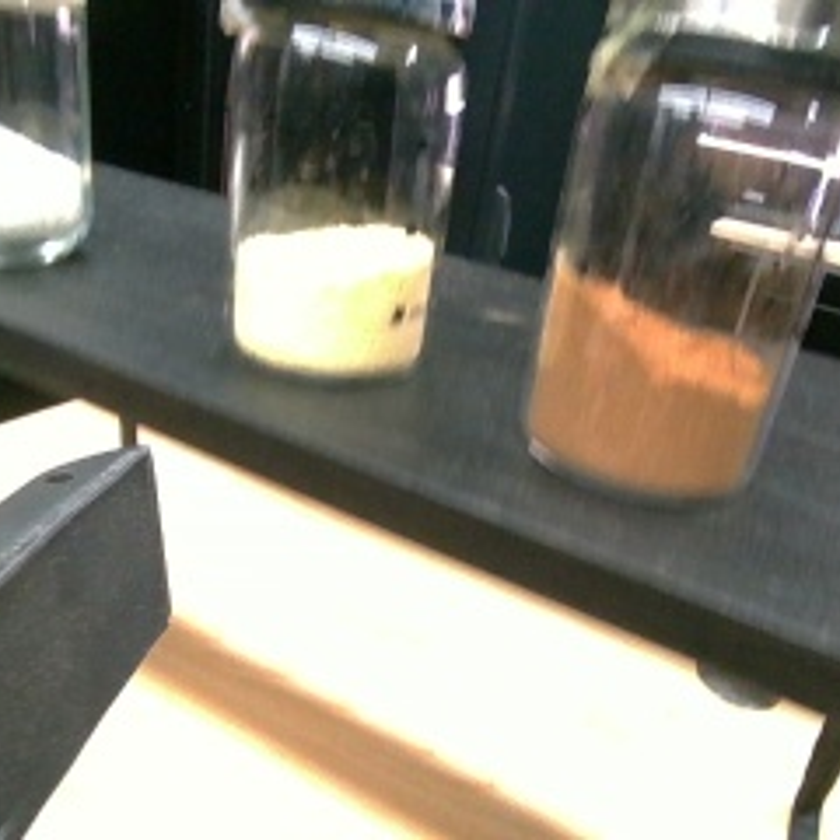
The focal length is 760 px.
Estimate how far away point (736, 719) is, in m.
0.41
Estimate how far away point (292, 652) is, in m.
0.41
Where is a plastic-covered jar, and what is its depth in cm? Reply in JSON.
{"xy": [344, 75], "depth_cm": 17.0}
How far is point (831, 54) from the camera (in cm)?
13.1
